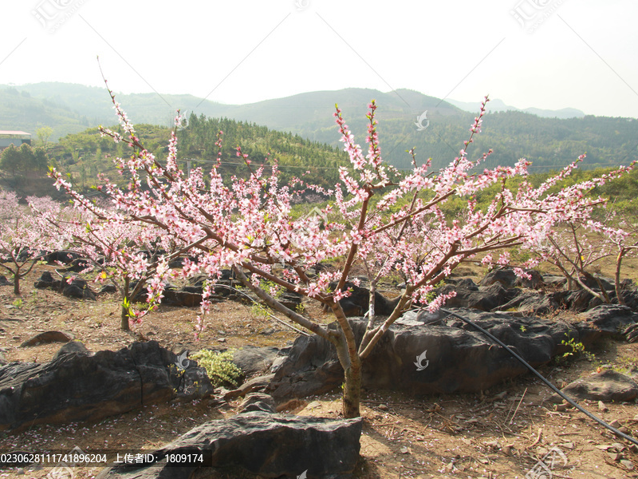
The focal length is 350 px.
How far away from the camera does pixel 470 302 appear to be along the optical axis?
12082mm

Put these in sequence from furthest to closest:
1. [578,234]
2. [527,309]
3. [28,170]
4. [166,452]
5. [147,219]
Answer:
[28,170], [578,234], [527,309], [147,219], [166,452]

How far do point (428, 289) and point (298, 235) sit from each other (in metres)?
2.32

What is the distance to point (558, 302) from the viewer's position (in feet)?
34.3

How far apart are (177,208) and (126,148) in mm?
80016

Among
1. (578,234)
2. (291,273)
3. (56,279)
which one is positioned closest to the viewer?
(291,273)

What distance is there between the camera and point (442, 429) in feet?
16.0

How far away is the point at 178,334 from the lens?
32.1ft

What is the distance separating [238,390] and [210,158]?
60.1 m

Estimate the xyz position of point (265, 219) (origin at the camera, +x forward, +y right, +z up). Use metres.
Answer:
(3.76, -0.57, 0.21)

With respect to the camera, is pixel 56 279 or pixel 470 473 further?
pixel 56 279

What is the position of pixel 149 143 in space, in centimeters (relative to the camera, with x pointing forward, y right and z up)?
(6674, -3265, 1850)

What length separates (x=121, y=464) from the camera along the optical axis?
301cm

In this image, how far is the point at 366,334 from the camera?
18.1 feet

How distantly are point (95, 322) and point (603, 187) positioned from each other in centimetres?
4024

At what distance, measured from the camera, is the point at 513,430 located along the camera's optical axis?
4.81m

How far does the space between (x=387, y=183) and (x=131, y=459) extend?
3.43 meters

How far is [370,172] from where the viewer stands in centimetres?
358

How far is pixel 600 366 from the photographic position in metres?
6.29

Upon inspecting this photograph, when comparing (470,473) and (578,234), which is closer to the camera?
(470,473)

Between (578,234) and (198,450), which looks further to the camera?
(578,234)

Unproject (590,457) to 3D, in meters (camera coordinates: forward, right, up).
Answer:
(4.17, 3.07, -2.47)

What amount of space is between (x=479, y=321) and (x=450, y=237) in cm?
355
